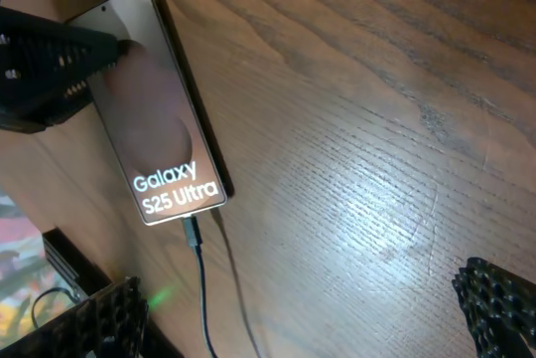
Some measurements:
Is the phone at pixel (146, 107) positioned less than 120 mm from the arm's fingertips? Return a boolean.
false
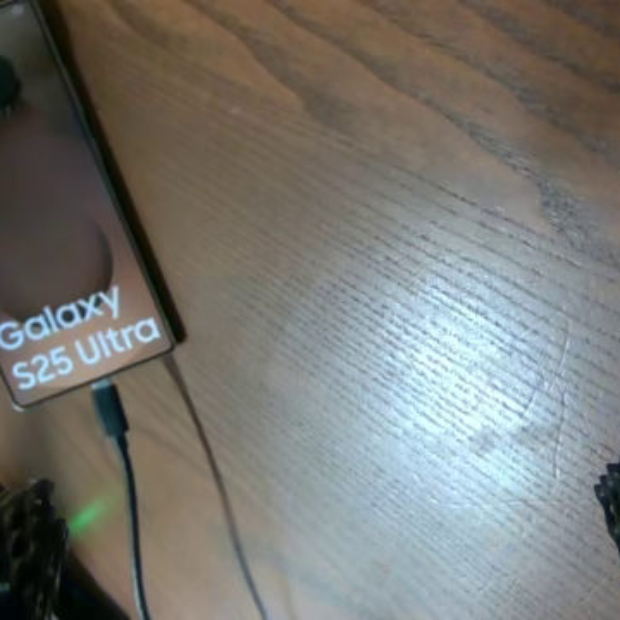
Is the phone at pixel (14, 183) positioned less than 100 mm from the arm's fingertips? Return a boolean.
false
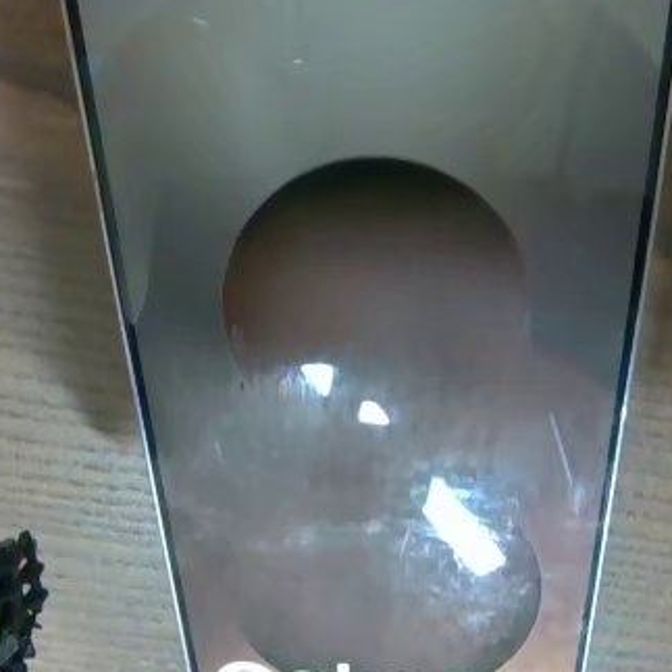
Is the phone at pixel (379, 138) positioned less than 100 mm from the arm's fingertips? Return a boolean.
true
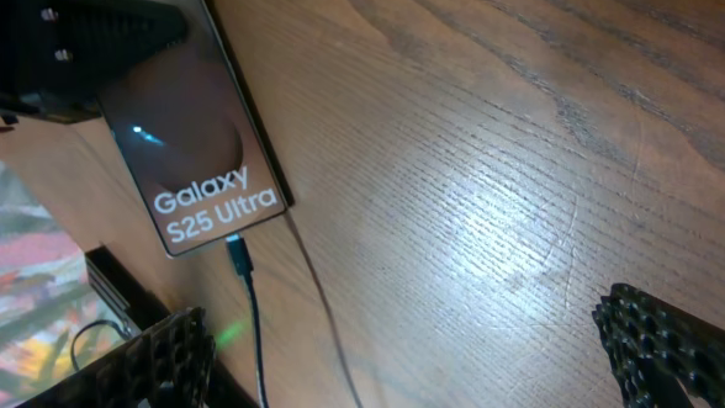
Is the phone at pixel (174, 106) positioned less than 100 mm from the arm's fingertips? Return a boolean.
false
